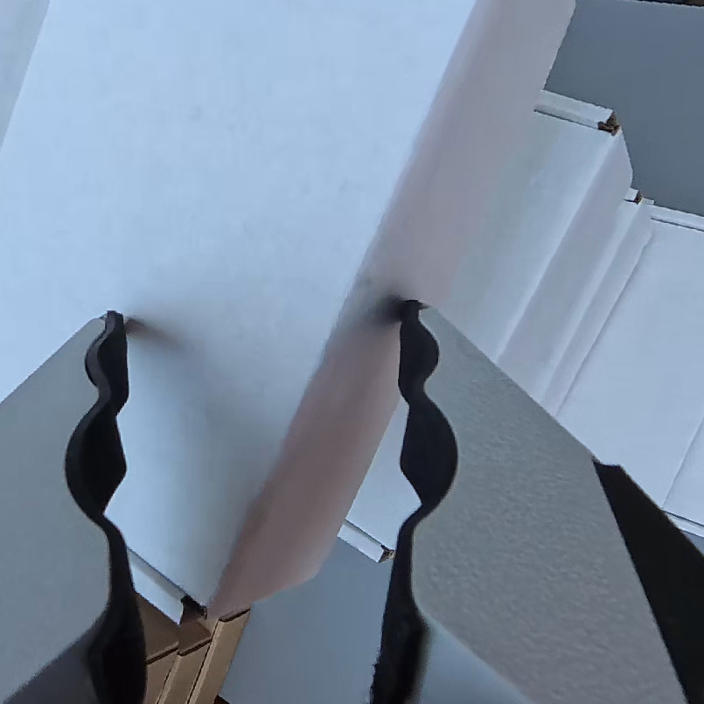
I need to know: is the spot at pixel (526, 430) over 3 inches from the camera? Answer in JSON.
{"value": true}
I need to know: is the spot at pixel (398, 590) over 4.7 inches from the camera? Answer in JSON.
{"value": false}
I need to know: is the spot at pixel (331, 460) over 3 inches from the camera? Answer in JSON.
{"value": true}
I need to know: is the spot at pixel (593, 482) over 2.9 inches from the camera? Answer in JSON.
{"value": true}
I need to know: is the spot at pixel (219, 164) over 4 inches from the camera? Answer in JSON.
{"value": true}
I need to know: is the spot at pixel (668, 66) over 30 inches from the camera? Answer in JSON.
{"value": false}
